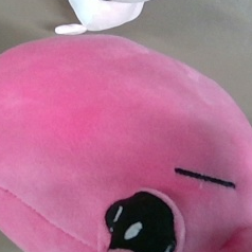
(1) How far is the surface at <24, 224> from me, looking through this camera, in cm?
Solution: 17.7 centimeters
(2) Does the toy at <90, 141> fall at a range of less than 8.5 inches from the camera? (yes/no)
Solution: yes
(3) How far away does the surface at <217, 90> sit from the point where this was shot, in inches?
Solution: 7.8 inches
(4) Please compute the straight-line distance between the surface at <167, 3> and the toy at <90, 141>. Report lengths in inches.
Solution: 14.4 inches
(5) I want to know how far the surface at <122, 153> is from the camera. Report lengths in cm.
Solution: 16.7 centimeters
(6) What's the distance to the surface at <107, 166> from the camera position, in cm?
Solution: 16.5 centimeters
